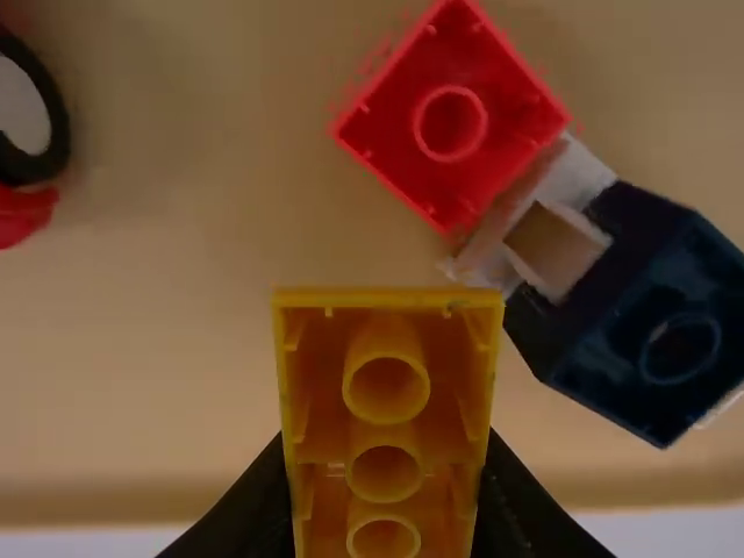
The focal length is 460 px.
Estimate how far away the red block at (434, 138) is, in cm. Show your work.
True span ≈ 3.1 cm
Opposite edges: (390, 189), (513, 51)
Apparent span = sqrt((513 - 390)^2 + (189 - 51)^2) = 185 px
Depth = focal length * true span / apparent span = 460 * 3.1 / 185 = 7.7 cm
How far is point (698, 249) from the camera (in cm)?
7.2
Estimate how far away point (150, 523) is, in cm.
14.7
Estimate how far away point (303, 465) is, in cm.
7.3
